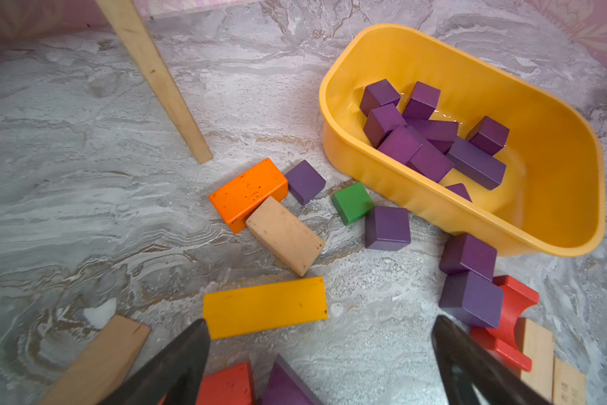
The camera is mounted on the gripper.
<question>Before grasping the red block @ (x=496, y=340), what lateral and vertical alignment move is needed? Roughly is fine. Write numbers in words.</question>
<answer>right by thirteen centimetres, down by eight centimetres</answer>
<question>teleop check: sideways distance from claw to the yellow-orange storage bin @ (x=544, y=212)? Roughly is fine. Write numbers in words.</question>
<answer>right by twenty-one centimetres</answer>
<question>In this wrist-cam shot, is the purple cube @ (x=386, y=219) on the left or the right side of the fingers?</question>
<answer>right</answer>
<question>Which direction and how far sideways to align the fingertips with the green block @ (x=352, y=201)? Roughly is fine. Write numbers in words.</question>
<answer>right by three centimetres</answer>
